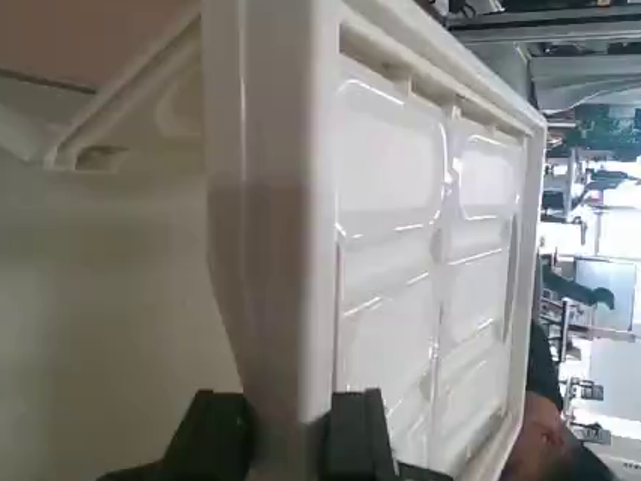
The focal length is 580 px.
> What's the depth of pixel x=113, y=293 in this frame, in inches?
~14.7 inches
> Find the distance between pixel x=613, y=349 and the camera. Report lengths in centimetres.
~634.3 centimetres
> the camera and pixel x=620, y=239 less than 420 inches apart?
yes
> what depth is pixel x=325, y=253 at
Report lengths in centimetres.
~11.8 centimetres
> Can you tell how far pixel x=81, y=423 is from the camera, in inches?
~14.1 inches
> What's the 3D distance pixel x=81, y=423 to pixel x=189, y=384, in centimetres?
~10.2 centimetres
